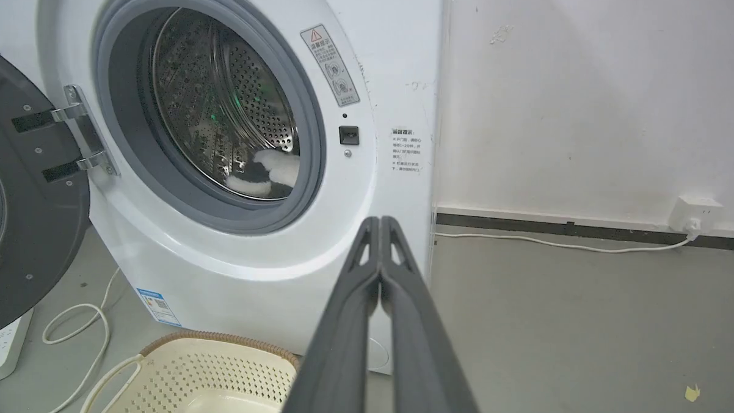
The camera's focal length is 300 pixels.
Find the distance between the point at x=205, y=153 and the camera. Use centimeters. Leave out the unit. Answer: 56
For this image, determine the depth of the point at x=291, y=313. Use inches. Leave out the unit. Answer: 21
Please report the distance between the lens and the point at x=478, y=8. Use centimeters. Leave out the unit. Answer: 66
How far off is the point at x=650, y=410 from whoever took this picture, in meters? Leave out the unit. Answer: 0.49
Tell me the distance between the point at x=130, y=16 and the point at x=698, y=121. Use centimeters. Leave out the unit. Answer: 110
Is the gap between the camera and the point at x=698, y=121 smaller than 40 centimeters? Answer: No
